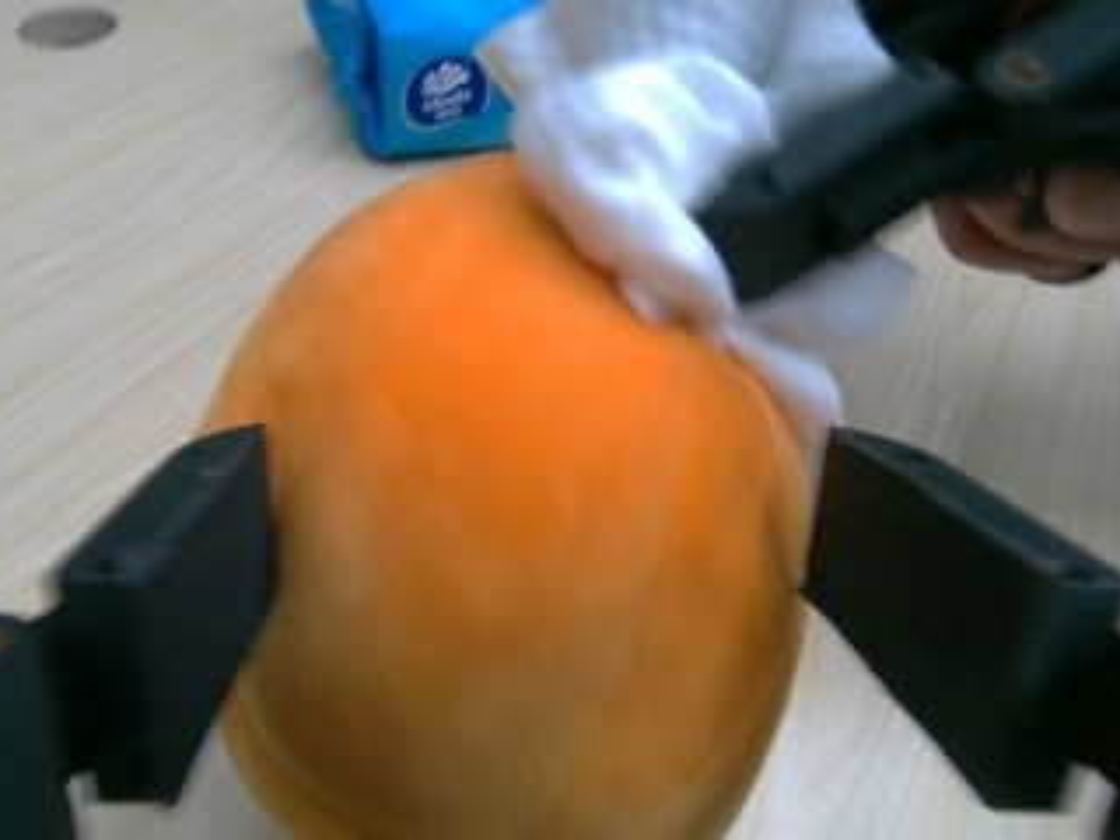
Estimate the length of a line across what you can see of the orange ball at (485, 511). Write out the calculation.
Real size ≈ 6.8 cm
Opposite edges: (275, 471), (804, 572)
Size in the image = √((804 - 275)² + (572 - 471)²) = 539 px
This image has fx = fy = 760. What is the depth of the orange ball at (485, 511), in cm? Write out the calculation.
Distance = focal length · real size / size in the image = 760 · 6.8 / 539 = 9.6 cm
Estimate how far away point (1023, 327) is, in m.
0.29
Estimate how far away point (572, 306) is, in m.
0.10
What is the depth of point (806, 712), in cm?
18.7
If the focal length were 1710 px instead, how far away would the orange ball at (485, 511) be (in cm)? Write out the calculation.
Distance = focal length · real size / size in the image = 1710 · 6.8 / 539 = 21.6 cm
